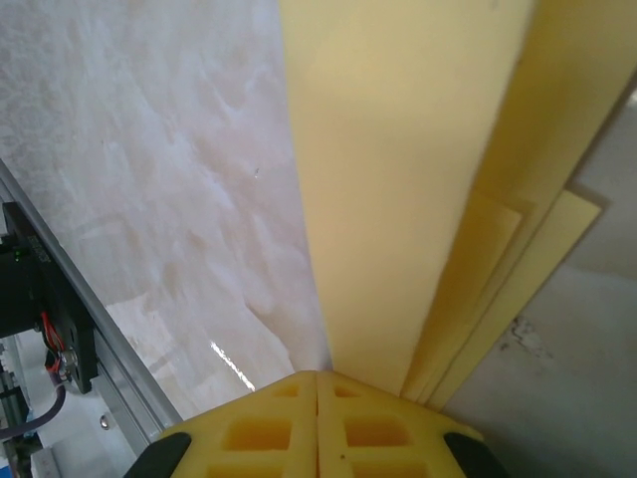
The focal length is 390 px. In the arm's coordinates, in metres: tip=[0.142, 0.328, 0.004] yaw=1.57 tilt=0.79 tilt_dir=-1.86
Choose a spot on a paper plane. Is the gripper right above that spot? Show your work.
Paper plane: at (398, 179)
Spot straight below the gripper: (321, 390)
Gap right in the picture ≈ 0.019 m
Gap up in the picture ≈ 0.051 m
Picture right, in the arm's axes = (cos(yaw), sin(yaw)) = (cos(1.57), sin(1.57)) = (0.001, 1.000)
Picture up, in the arm's axes = (-sin(yaw), cos(yaw)) = (-1.000, 0.001)
Move = gap right · picture right + gap up · picture up = 0.019 · (0.001, 1.000) + 0.051 · (-1.000, 0.001) = (-0.051, 0.019) m
Goal = tip + move = (0.142, 0.328) + (-0.051, 0.019) = (0.091, 0.347) m
Distance to move = √((-0.051)² + 0.019²) = 0.054 m
Lined up (within 0.02 m)? 0.054 ≥ 0.02, so no
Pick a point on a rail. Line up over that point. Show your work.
Rail: at (121, 364)
Spot straight below the gripper: (321, 390)
Gap right in the picture ≈ -0.150 m
Gap up in the picture ≈ -0.058 m (measured parallel to the ground, though from here the point appears above the landing spot)
Picture right, in the arm's axes = (cos(yaw), sin(yaw)) = (cos(1.57), sin(1.57)) = (0.001, 1.000)
Picture up, in the arm's axes = (-sin(yaw), cos(yaw)) = (-1.000, 0.001)
Move = gap right · picture right + gap up · picture up = -0.150 · (0.001, 1.000) + (-0.058) · (-1.000, 0.001) = (0.058, -0.150) m
Goal = tip + move = (0.142, 0.328) + (0.058, -0.150) = (0.200, 0.178) m
Distance to move = √(0.058² + (-0.150)²) = 0.161 m
Lined up before moving (within 0.02 m)? 0.161 ≥ 0.02, so no
